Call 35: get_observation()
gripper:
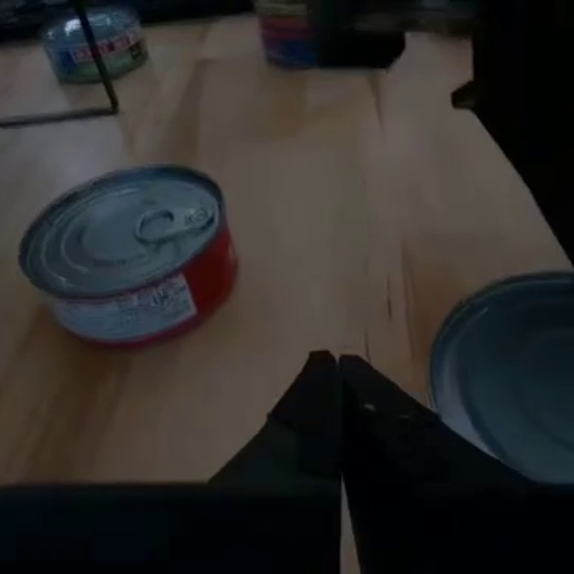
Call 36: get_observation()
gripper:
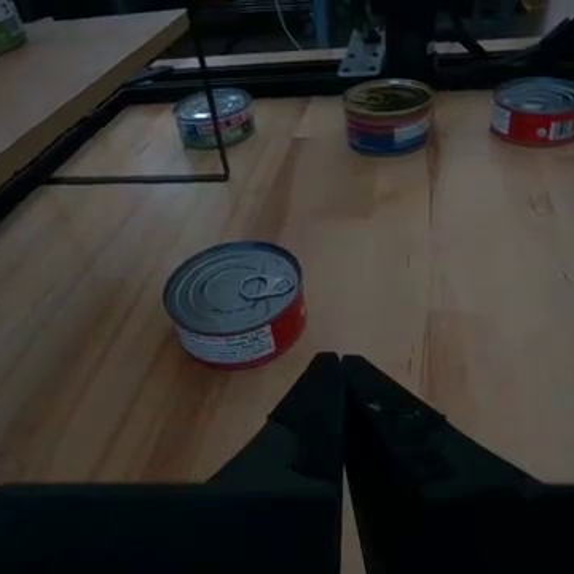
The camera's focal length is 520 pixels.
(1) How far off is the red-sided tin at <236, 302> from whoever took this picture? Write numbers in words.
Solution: twelve inches
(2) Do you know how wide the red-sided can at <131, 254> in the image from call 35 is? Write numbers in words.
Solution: three inches
